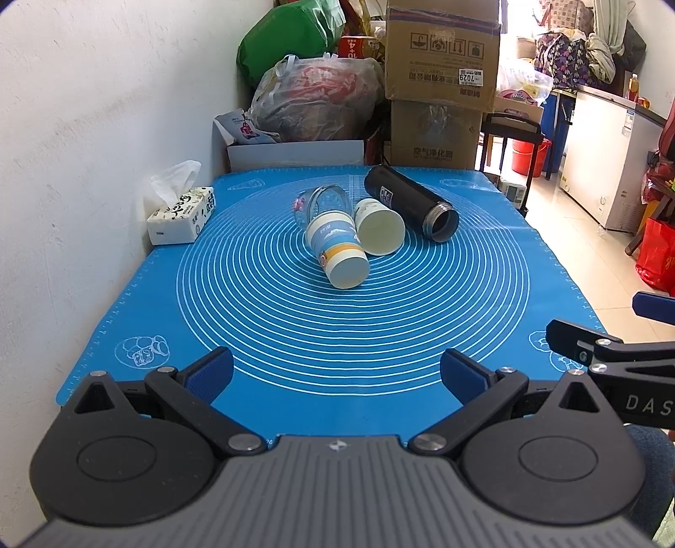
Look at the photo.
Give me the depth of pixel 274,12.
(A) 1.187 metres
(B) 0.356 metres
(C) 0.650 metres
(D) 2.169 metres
(C)
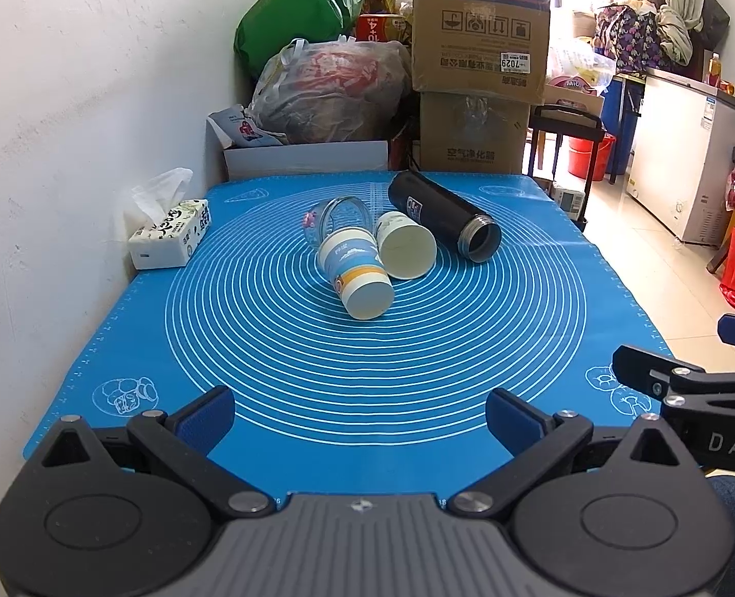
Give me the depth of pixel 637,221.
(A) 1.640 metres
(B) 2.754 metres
(A)
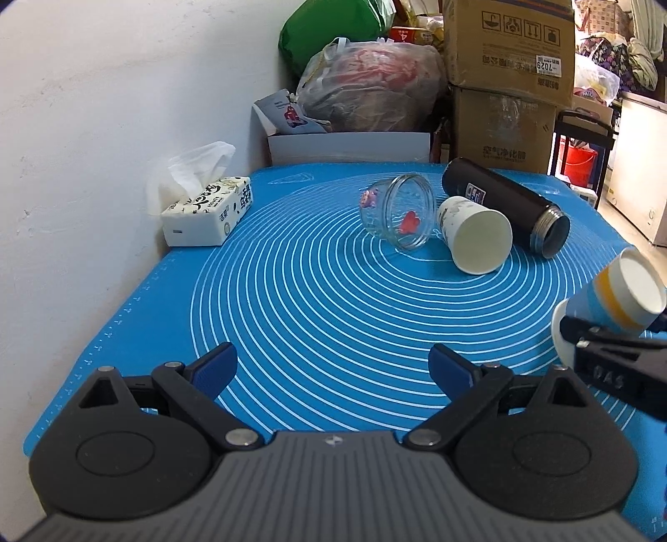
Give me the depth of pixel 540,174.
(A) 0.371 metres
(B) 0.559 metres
(B)
